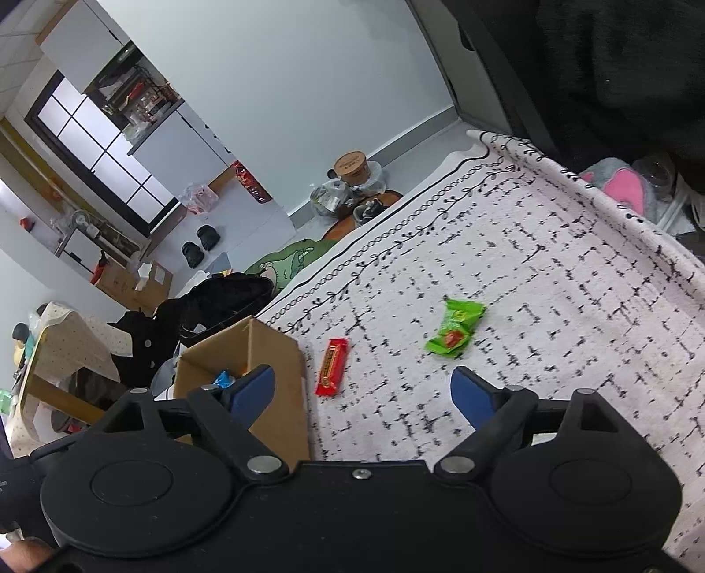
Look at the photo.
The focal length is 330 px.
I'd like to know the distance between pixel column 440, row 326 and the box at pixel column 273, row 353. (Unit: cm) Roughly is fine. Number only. 18
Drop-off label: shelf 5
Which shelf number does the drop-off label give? The label gives shelf 5.
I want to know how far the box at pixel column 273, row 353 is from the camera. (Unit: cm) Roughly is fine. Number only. 35
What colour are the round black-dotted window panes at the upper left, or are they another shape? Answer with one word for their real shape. Rectangular
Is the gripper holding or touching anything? No, the gripper's jaws are open and there is nothing between them.
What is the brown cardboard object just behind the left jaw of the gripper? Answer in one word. Box
